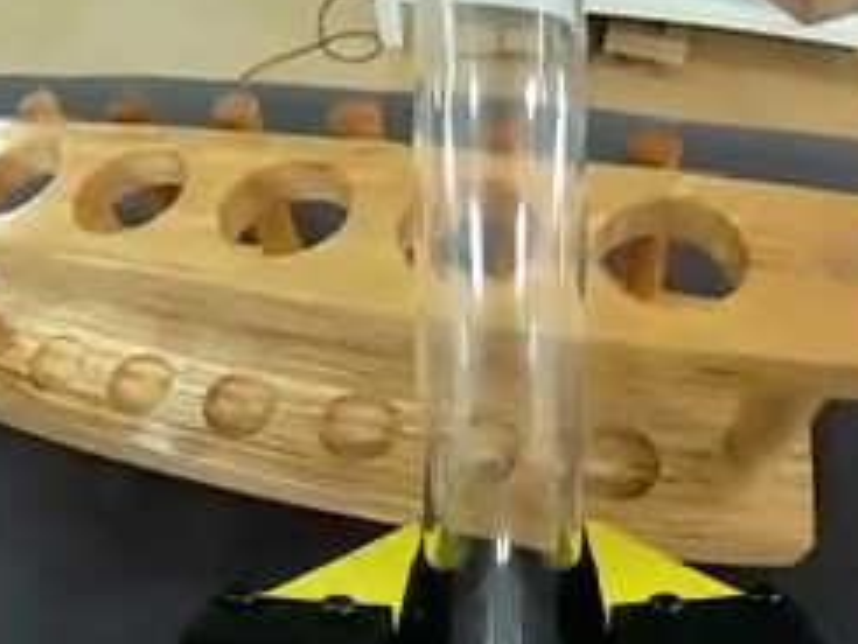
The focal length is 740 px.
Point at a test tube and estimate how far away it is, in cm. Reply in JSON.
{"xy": [495, 236], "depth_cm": 9.0}
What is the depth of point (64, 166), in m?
0.117
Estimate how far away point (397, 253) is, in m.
0.104
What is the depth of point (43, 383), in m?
0.166
